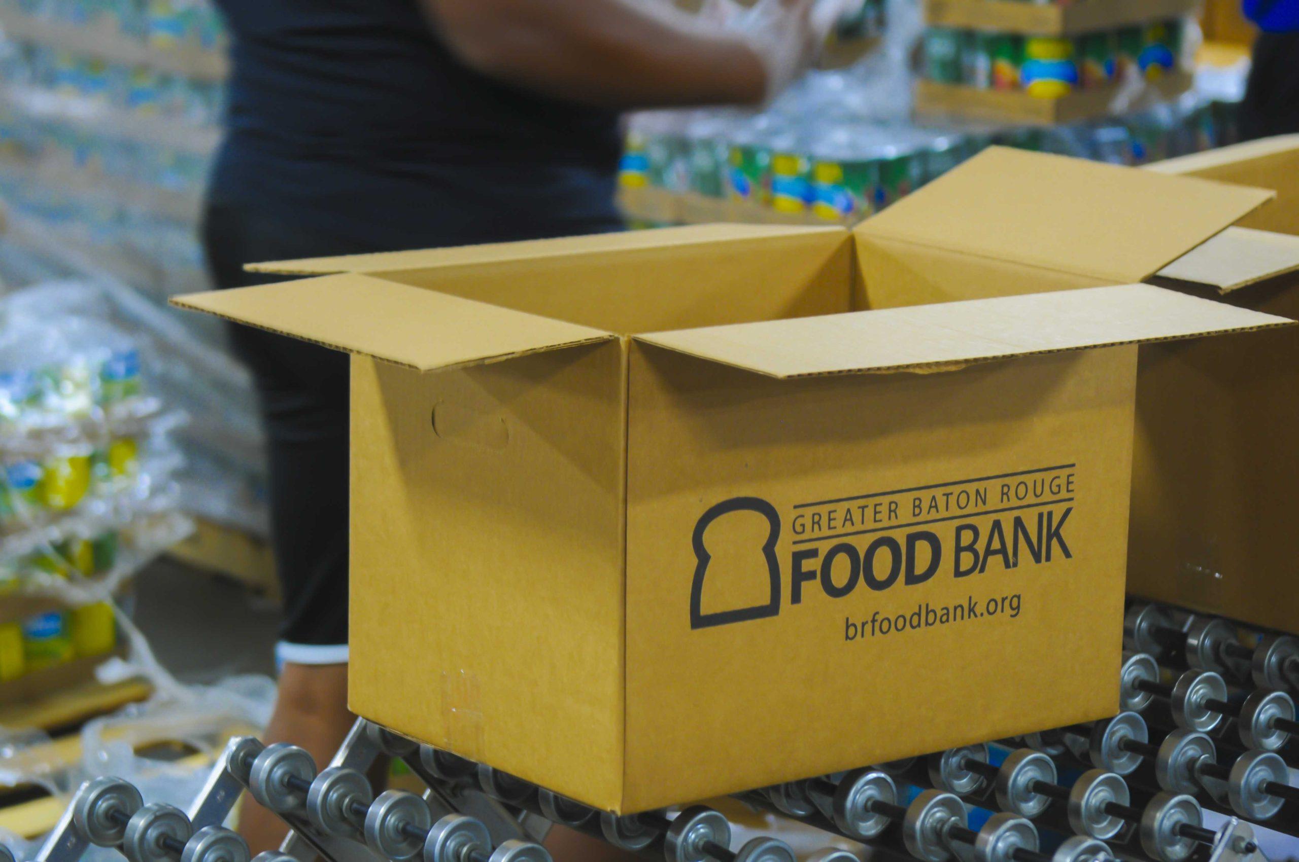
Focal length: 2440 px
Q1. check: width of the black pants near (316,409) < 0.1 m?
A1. Nope

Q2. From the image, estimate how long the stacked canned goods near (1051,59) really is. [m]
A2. 0.4

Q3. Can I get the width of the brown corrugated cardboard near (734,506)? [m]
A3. 0.5

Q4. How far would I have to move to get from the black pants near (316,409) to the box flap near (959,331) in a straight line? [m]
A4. 0.8

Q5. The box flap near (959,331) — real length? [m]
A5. 0.4

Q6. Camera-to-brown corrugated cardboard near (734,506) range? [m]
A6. 1.5

